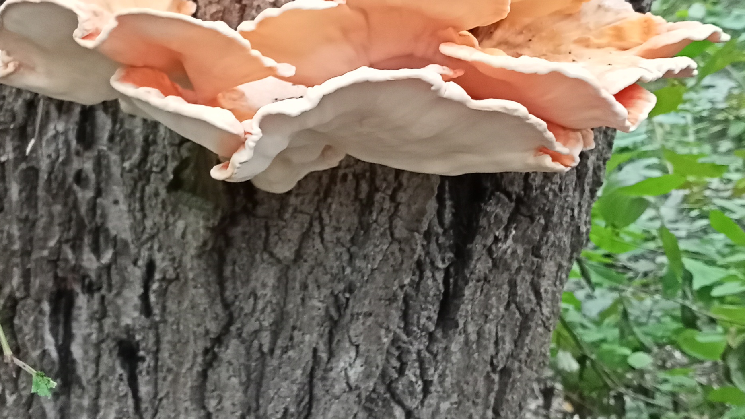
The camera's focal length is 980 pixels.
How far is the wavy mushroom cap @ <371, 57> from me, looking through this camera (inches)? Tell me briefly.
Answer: Seen from the camera, the wavy mushroom cap @ <371, 57> lies at a depth of 17.9 in.
